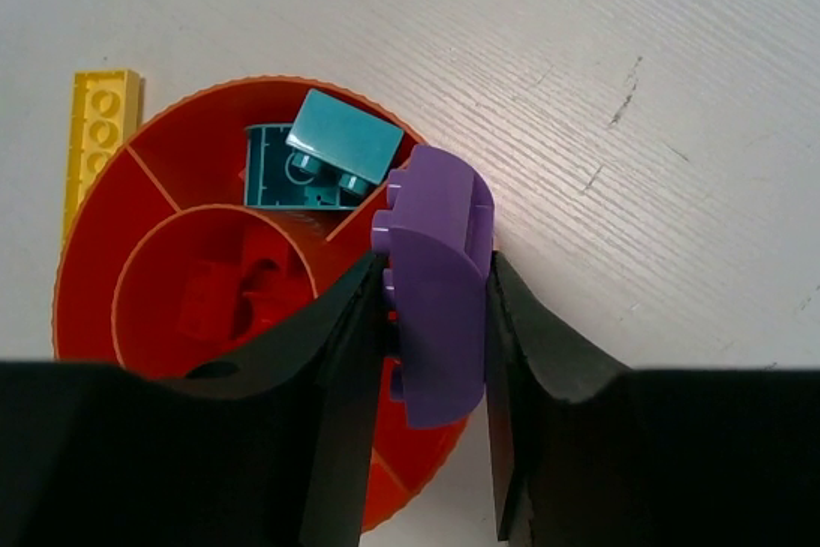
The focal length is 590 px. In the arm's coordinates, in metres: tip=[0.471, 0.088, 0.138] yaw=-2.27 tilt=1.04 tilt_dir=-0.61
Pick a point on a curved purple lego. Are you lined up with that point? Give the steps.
Curved purple lego: pixel (436, 280)
Going straight down, the gripper lands at: (437, 264)
Offset right in the picture ≈ 0.004 m
Offset up in the picture ≈ -0.005 m
Picture right, in the arm's axes = (cos(yaw), sin(yaw)) = (cos(-2.27), sin(-2.27)) = (-0.644, -0.765)
Picture up, in the arm's axes = (-sin(yaw), cos(yaw)) = (0.765, -0.644)
Move = offset right × picture right + offset up × picture up = 0.004 × (-0.644, -0.765) + (-0.005) × (0.765, -0.644) = (-0.006, 0.000) m
New position = tip + move = (0.471, 0.088) + (-0.006, 0.000) = (0.465, 0.088) m
Length of the move = √((-0.006)² + 0.000²) = 0.006 m
Lined up (within 0.02 m)? 0.006 < 0.02, so yes
